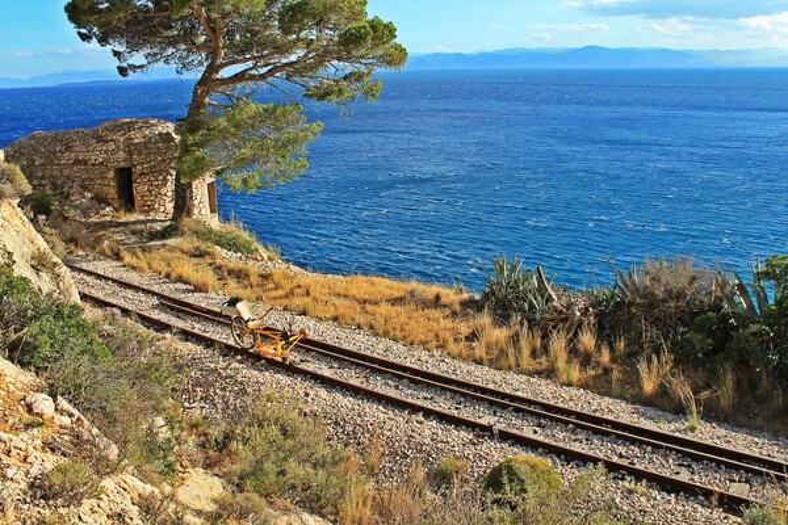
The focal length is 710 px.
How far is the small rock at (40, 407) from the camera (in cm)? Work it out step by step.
Endpoints: (26, 405), (55, 405)
Real size ≈ 28.4 cm
Size in the image = 55 - 26 = 29 px
Distance from the camera = focal length * real size / size in the image = 710 * 28.4 / 29 = 695.3 cm
